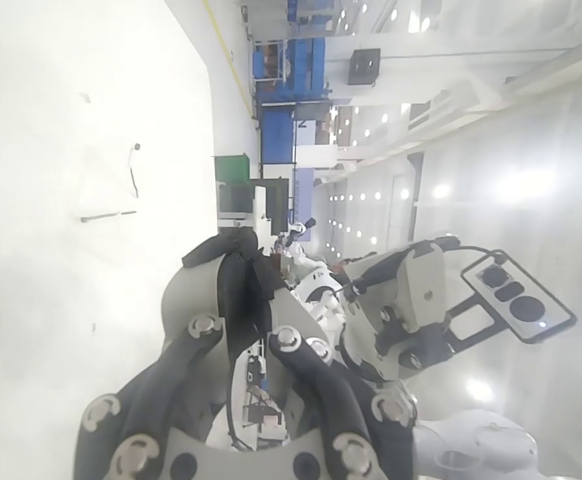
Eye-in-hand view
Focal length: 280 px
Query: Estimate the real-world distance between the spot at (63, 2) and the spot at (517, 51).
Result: About 6440mm
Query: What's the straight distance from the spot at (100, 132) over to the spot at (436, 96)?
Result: About 6482mm
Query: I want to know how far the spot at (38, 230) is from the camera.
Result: About 184mm
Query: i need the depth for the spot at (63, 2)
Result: About 225mm
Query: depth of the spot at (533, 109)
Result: About 4964mm
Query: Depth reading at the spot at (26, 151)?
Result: About 180mm
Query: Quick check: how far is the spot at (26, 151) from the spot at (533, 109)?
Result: About 6288mm
